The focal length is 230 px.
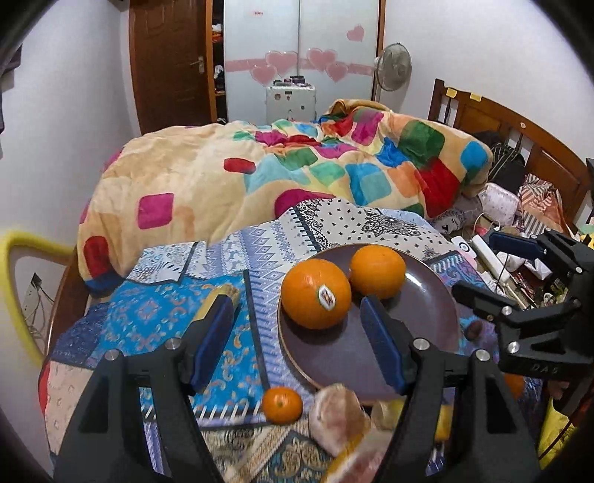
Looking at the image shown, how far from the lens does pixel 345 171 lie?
531 millimetres

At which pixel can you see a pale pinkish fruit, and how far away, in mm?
[340,415], 131 mm

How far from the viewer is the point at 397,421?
109 mm

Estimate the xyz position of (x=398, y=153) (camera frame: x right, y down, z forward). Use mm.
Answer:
(319, -272, 636)

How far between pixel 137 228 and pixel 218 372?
38.4cm

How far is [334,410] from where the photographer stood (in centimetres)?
13.3

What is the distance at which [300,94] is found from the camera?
138.8 centimetres

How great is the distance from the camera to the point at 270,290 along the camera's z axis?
0.259 m

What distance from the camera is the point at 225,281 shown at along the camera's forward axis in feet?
0.876

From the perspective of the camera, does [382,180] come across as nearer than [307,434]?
No

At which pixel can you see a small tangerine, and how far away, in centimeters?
[281,404], 14.4 centimeters

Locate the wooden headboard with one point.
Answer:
(524,133)

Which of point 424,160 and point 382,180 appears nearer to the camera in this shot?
point 382,180

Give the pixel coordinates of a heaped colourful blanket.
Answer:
(297, 174)

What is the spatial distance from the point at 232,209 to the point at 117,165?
40.6cm

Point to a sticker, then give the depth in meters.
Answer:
[327,298], 0.185 meters

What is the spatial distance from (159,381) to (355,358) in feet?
0.607

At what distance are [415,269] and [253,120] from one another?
1.919m

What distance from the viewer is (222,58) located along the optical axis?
1354mm

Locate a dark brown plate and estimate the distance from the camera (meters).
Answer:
[419, 327], 0.210 meters

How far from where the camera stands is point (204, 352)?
0.069 metres

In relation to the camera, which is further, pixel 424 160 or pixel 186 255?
pixel 424 160

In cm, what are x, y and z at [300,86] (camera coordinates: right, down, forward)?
(1.9, -111.2, 139.6)
